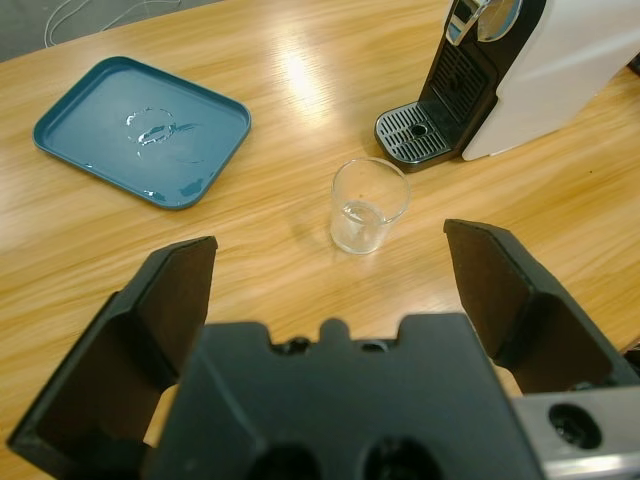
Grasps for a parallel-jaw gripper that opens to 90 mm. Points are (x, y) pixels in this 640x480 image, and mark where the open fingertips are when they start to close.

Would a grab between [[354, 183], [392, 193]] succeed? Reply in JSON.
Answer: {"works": false, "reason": "too_narrow"}

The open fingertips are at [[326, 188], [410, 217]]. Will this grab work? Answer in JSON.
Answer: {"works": true}

